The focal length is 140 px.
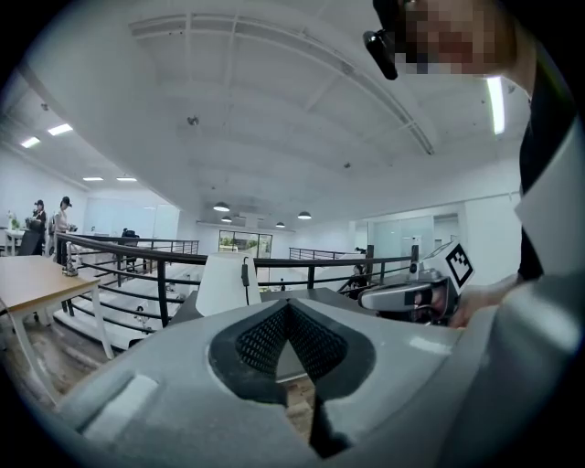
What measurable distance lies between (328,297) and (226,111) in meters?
3.574

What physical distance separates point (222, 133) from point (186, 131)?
94.4 cm

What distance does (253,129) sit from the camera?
2.681 metres

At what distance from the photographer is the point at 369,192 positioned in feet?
13.241

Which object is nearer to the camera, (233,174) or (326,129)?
(326,129)

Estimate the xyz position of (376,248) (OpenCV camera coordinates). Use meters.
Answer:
(3.645, 0.656, 5.406)

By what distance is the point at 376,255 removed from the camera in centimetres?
533.7

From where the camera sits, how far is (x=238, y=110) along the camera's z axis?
6.901ft

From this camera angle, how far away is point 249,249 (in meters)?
6.653

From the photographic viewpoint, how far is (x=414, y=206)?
2.855 metres

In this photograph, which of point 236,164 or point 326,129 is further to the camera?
point 236,164

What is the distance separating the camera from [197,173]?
4.283m

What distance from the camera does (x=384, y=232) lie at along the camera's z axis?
5.212m

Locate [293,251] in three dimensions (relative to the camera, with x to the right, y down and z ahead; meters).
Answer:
(0.100, 0.915, 6.637)

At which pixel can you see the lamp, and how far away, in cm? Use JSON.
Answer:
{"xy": [225, 283], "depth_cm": 35.3}

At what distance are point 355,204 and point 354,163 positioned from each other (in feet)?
4.666

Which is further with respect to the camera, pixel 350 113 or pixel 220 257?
pixel 350 113

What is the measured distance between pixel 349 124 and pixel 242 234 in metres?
6.184
